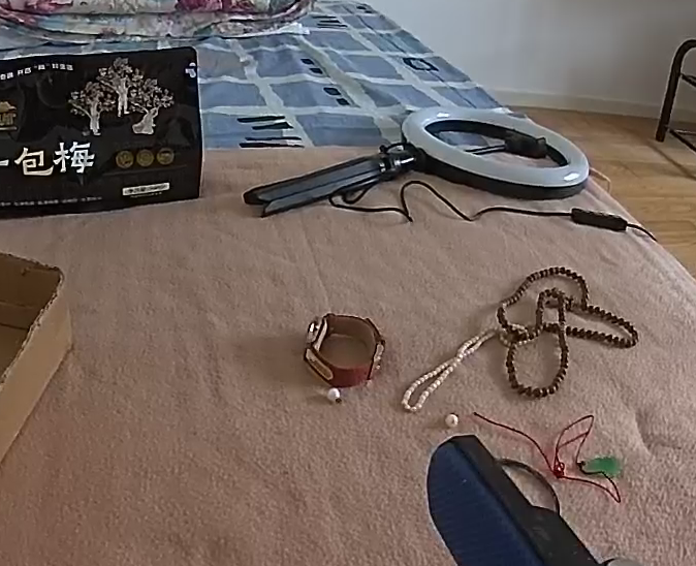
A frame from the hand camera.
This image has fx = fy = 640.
What's the camera depth reading for pixel 73,240 (mm)? Digits only.
526

Let me know the depth of pixel 114,514. [mm] Digits only.
316

Say the depth of pixel 321,407. [mm] Digits only.
413

Quick one: depth of pixel 581,84 (mm)? Digits only.
2060

Is pixel 630,179 more in the foreground than pixel 199,222? (yes/no)
no

